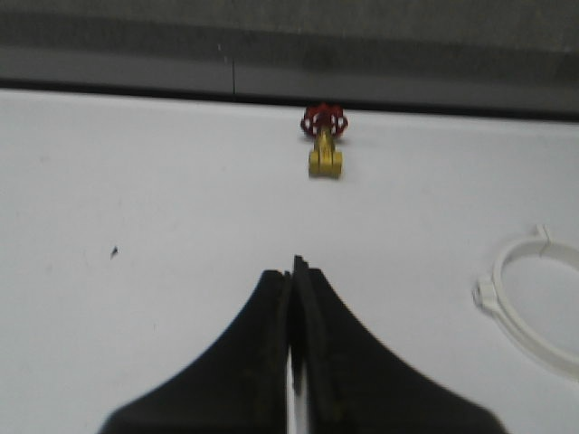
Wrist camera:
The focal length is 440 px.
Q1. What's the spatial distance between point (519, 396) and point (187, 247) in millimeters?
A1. 281mm

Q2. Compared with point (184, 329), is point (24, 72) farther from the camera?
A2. yes

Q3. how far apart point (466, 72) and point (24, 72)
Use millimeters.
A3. 517mm

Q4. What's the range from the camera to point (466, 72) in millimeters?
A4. 512mm

